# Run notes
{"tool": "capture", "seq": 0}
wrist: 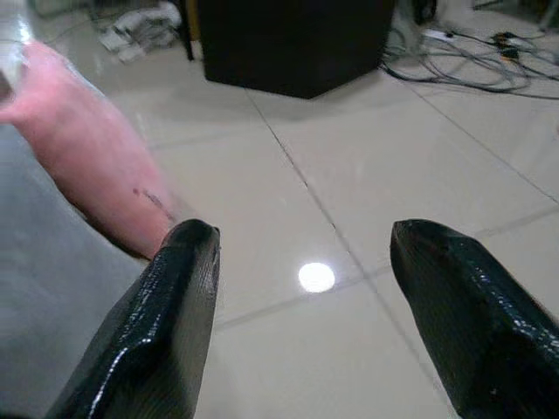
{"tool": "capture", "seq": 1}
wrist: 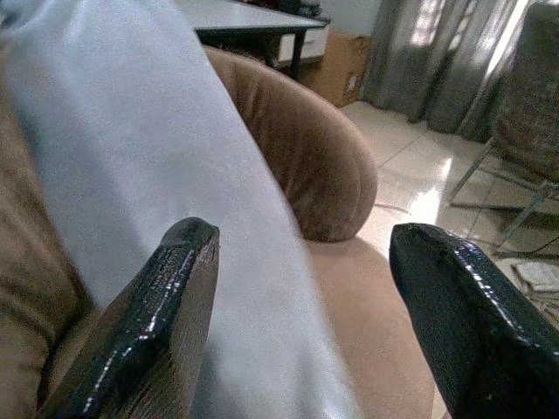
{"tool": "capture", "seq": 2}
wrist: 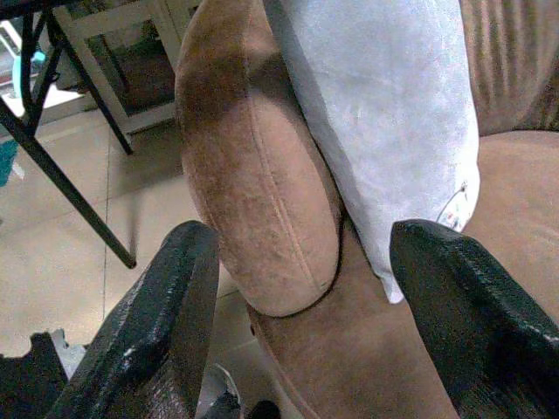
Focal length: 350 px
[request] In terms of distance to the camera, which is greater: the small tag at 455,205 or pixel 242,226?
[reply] small tag at 455,205
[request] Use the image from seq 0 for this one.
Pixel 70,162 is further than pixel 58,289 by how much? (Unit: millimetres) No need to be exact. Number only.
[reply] 126
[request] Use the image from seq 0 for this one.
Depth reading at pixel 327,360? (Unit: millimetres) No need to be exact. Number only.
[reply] 578
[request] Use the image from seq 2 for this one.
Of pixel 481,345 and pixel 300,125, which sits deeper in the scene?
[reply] pixel 300,125
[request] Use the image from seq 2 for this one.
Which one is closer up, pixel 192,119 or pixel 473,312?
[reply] pixel 473,312
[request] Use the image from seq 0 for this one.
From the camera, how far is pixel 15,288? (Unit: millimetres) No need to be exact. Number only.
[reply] 322
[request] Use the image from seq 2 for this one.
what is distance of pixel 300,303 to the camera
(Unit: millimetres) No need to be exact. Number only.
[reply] 404
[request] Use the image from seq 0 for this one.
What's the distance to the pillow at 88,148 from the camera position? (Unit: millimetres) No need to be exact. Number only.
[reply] 511
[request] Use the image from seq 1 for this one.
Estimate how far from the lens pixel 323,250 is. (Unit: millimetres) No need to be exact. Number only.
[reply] 686
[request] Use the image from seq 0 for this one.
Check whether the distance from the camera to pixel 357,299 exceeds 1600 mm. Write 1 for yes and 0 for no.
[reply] 0
